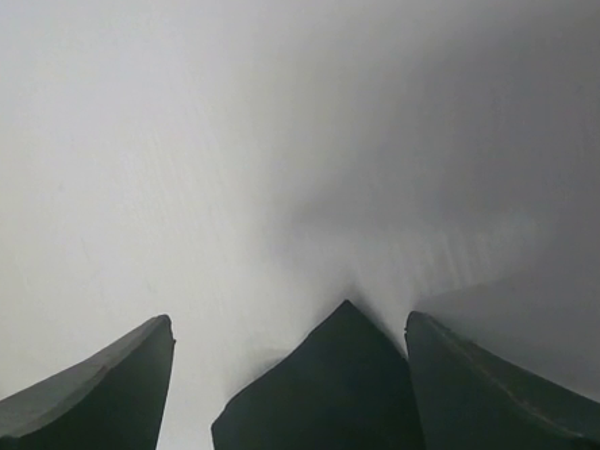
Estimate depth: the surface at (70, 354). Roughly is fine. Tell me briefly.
331 millimeters, roughly.

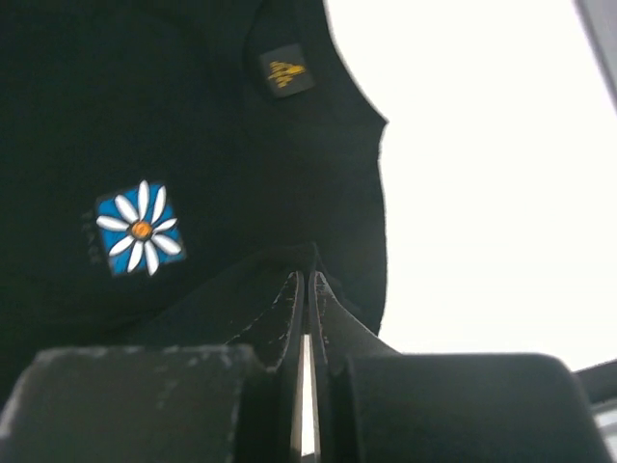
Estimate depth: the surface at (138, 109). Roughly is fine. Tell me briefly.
339 millimeters, roughly.

